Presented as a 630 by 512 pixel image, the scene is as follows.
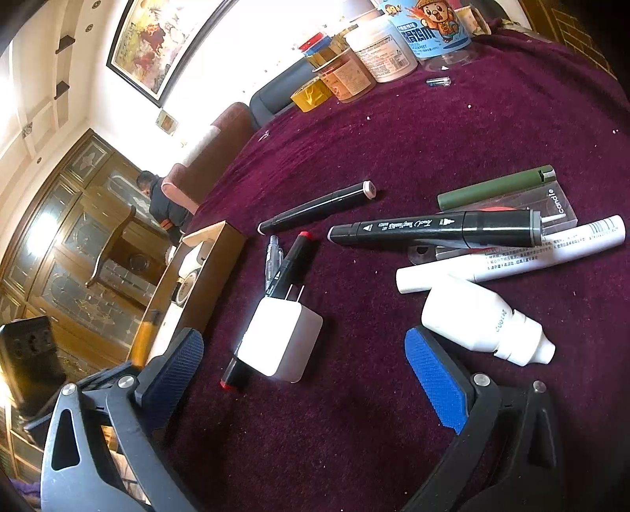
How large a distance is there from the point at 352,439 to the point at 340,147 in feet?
0.962

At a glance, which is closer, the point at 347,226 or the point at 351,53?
the point at 347,226

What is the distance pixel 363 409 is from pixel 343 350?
38 mm

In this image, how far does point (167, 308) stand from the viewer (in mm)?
392

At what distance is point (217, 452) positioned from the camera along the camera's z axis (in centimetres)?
14.3

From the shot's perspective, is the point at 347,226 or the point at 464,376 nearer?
the point at 464,376

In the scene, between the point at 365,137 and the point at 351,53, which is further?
the point at 351,53

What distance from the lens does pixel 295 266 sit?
192 millimetres

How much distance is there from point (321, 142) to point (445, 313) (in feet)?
0.992

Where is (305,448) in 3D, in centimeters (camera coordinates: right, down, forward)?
(0.2, 11.0, 11.0)

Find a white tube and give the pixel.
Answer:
(512, 256)

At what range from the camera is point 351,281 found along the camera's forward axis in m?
0.159

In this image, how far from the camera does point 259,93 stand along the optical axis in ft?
4.699

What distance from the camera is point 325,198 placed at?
207 mm

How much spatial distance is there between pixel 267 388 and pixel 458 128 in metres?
0.259

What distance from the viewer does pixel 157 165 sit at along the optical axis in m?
2.582

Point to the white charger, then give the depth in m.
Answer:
[280,345], 0.136 m

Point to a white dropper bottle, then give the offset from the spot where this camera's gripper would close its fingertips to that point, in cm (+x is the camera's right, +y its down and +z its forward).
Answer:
(484,323), offset (6.9, -1.1, -5.7)

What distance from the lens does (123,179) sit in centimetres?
246.1

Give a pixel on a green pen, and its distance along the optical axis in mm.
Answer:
(496,187), 96 mm

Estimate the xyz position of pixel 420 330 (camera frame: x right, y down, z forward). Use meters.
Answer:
(0.053, 0.032, 0.096)
